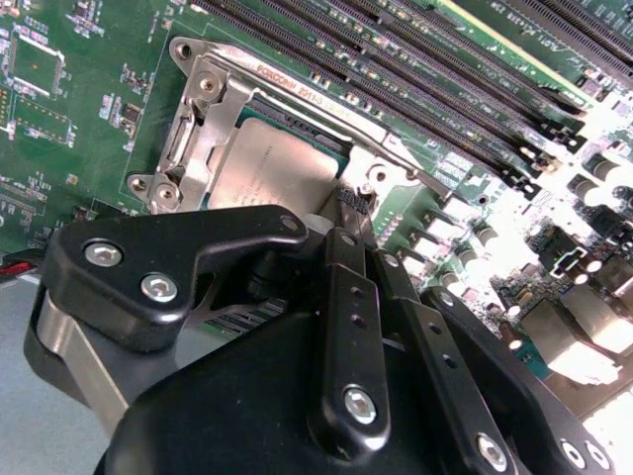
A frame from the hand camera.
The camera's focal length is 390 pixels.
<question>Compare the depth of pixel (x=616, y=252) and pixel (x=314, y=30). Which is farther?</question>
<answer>Pixel (x=616, y=252).</answer>
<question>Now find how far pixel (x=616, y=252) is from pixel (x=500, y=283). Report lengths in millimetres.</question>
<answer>49 mm.</answer>
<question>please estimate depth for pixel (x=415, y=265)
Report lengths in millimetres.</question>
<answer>167 mm.</answer>
